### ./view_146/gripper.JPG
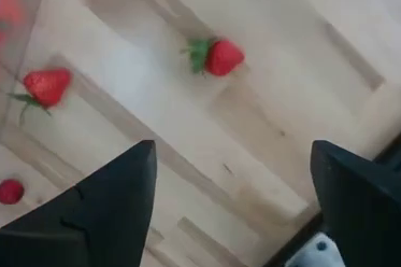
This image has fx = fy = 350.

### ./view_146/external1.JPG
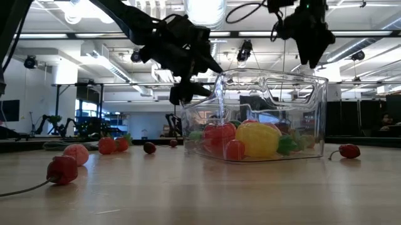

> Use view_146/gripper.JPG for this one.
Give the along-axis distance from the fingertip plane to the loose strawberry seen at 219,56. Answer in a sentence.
The loose strawberry seen at 219,56 lies ahead of the gripper tips, along the gripper axis, by 0.177 meters.
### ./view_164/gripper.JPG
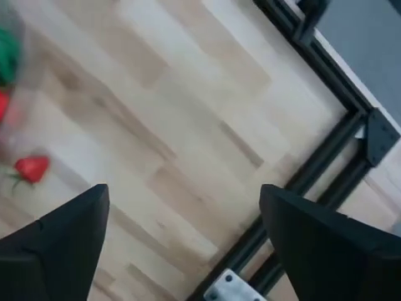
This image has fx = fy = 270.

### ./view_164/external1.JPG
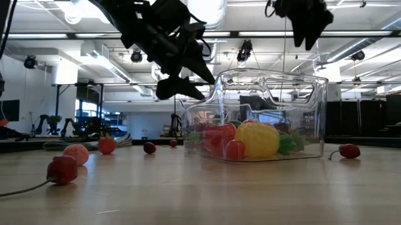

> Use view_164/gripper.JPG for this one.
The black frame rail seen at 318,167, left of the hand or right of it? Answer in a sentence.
To grasp the black frame rail seen at 318,167, the jaws have to slide right.
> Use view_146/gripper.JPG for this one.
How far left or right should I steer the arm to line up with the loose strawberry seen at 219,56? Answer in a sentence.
To be in line with the loose strawberry seen at 219,56, the fingertips should slide 0.003 meters left.
